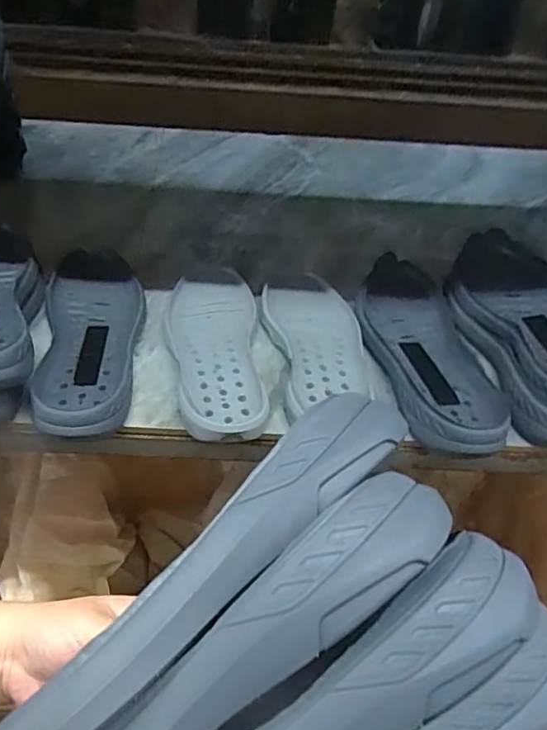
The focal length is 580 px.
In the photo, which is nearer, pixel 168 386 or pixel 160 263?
pixel 168 386

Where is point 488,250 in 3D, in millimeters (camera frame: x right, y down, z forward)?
(256, -128, 788)

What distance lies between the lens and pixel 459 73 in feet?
7.457

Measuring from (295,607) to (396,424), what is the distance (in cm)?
10.5

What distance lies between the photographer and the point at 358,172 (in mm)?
1085

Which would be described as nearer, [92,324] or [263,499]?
[263,499]

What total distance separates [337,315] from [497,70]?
1948 millimetres

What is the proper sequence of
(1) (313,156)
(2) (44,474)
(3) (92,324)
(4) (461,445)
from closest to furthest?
(4) (461,445)
(3) (92,324)
(2) (44,474)
(1) (313,156)

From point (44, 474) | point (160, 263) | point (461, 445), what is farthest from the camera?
point (44, 474)

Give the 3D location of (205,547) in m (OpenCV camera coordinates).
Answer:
(-0.029, 0.077, 0.230)

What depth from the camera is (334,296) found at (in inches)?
29.18

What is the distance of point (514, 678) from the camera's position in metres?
0.230

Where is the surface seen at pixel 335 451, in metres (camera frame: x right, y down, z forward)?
(0.026, 0.041, 0.259)

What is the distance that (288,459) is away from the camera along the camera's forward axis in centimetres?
25.5

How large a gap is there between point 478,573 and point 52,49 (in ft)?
8.289

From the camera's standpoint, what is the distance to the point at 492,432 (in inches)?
21.88

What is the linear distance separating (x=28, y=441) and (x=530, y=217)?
84.7 centimetres

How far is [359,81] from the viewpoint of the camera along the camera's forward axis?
208.6 cm

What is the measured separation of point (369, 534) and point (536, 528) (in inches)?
40.96

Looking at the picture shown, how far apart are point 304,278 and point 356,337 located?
11.6cm

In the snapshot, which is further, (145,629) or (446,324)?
(446,324)

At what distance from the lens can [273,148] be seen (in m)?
1.144

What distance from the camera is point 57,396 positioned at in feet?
1.800
